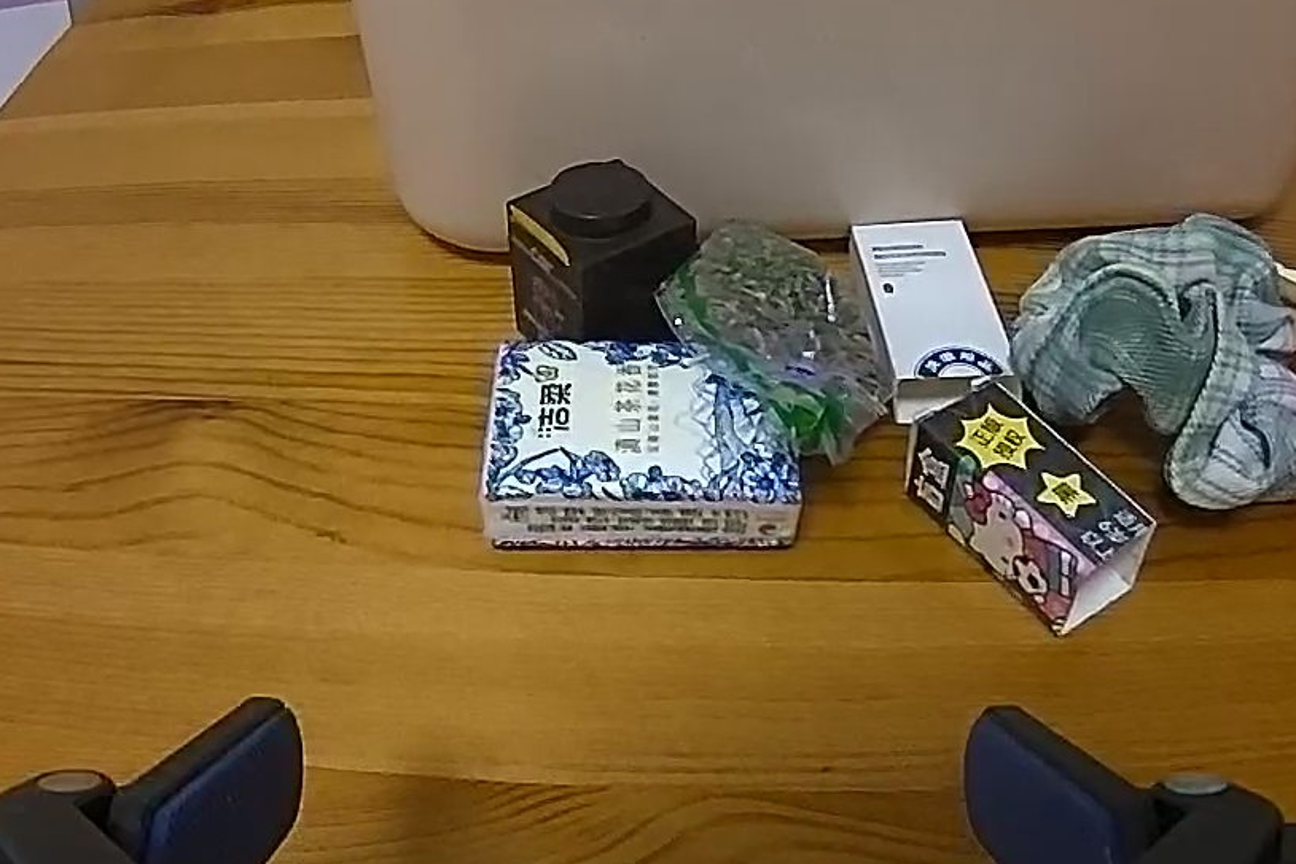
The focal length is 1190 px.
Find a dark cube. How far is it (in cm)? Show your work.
Position in the image: (601, 249)
Opposite edges: (508, 252), (694, 252)
Size in pixels = 694 - 508 = 186 px
True size: about 4.4 cm
Depth = focal length * true size / size in pixels = 1190 * 4.4 / 186 = 28.2 cm
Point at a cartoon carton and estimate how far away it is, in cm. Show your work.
Position in the image: (1035, 511)
Opposite edges: (973, 557), (1077, 451)
Size in pixels = sqrt((1077 - 973)^2 + (557 - 451)^2) = 148 px
True size: about 3.1 cm
Depth = focal length * true size / size in pixels = 1190 * 3.1 / 148 = 24.9 cm
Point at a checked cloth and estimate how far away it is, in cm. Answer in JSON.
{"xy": [1178, 352], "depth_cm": 24.1}
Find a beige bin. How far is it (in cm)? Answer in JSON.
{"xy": [844, 34], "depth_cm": 26.2}
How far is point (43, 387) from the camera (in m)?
0.288
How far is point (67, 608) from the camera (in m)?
0.239
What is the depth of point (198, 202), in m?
0.344
